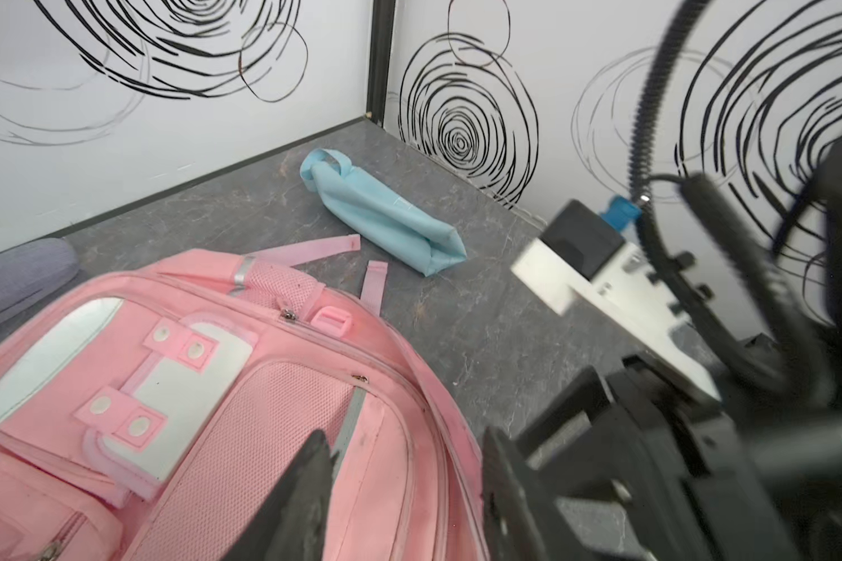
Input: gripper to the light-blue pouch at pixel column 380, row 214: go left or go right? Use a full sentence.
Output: In the photo, the light-blue pouch at pixel column 380, row 214 is found to the left of the gripper.
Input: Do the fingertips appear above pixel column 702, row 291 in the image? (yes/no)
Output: No.
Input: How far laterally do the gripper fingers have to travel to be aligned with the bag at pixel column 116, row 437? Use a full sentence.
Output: To line the gripper up with the bag at pixel column 116, row 437, it needs to move 20.1 centimeters left.
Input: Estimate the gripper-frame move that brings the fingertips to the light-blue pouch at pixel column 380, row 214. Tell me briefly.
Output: Go 3.1 centimeters left, 12.2 centimeters down and 39.5 centimeters forward.
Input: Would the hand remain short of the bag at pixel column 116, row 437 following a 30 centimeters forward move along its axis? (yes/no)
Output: no
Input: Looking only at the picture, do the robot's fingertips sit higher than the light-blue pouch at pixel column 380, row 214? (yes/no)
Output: No.
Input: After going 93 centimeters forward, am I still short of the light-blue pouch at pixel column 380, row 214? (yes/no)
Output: no
